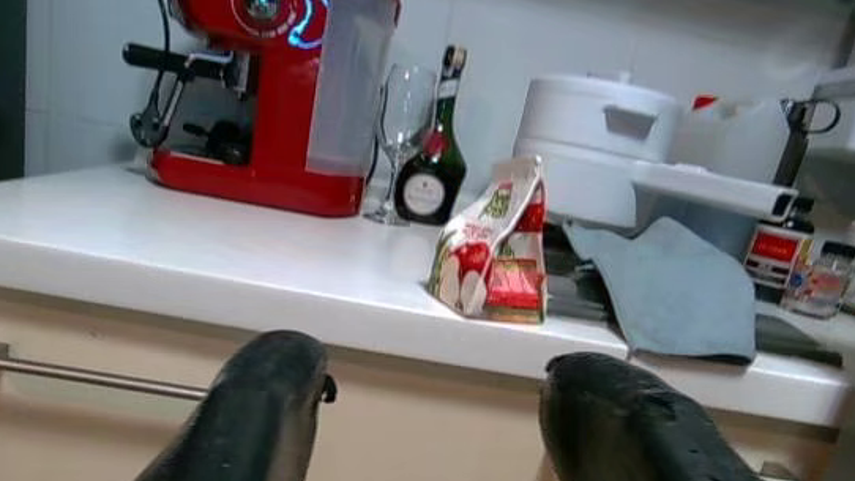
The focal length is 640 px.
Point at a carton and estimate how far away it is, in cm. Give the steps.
Location: (492, 245)
Opposite edges: (439, 240), (541, 240)
Size in the image = 541 − 439 = 102 px
True size ≈ 7.6 cm
Distance from the camera = focal length × true size / size in the image = 640 × 7.6 / 102 = 47.7 cm
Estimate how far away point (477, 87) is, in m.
0.949
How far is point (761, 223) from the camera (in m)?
0.805
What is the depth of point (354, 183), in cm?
80.7
